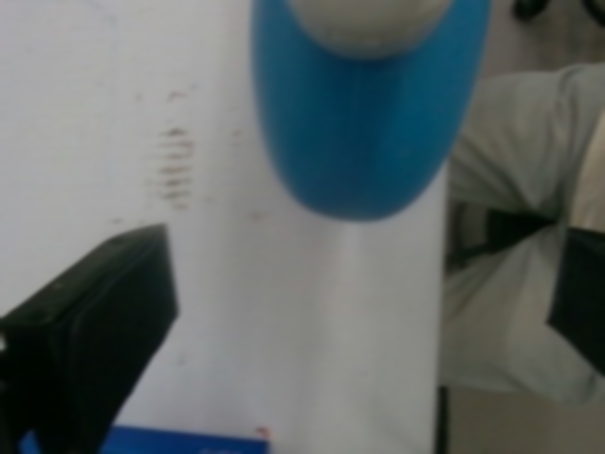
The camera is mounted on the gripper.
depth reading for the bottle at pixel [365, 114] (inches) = 3.3
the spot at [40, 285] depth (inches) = 14.9
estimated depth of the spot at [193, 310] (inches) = 14.4
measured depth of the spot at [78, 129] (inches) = 15.0
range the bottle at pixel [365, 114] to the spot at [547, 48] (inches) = 45.1
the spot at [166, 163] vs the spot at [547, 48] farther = spot at [547, 48]
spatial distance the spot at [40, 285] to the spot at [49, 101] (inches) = 6.6
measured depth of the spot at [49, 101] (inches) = 15.1
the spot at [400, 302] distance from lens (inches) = 13.7
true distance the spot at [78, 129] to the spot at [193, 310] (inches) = 7.7
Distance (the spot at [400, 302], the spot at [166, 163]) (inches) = 9.3
